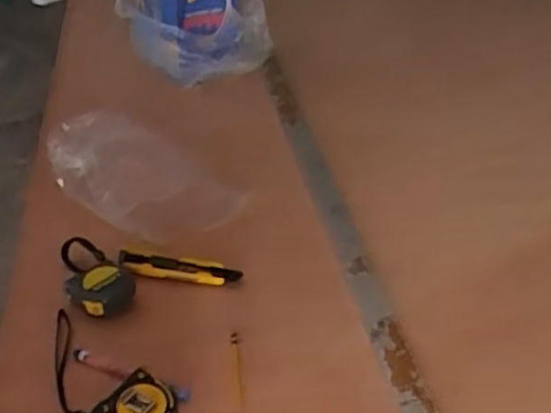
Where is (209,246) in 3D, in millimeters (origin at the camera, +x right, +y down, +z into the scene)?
(-80, 49, 872)

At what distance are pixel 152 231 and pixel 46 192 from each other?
159mm

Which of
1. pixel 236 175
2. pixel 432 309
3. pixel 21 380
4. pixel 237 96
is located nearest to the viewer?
pixel 21 380

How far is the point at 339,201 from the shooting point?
0.988m

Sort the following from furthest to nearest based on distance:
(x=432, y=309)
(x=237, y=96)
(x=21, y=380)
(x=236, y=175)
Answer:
(x=237, y=96) → (x=236, y=175) → (x=432, y=309) → (x=21, y=380)

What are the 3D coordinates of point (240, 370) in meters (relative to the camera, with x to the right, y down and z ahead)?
(-0.036, 0.170, 0.745)

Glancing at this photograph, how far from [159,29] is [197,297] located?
49.6cm

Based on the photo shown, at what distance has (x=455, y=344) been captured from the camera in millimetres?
781

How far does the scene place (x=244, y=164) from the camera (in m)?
1.004

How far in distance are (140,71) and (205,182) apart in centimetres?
45.0

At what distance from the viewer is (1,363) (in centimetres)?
74.2

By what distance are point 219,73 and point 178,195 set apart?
388 millimetres

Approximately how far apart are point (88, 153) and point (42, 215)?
0.330ft

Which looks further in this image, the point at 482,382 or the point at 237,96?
the point at 237,96

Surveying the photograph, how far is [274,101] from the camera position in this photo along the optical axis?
1.140 metres

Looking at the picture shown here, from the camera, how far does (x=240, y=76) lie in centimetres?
115.6

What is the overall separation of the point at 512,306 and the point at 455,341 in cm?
8.2

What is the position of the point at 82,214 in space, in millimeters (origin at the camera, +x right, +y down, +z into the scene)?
(-239, 10, 885)

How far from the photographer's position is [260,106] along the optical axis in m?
1.088

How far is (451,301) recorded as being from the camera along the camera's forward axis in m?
0.812

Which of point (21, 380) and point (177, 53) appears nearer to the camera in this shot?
point (21, 380)

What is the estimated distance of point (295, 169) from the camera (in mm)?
1006

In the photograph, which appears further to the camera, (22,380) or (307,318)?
(307,318)
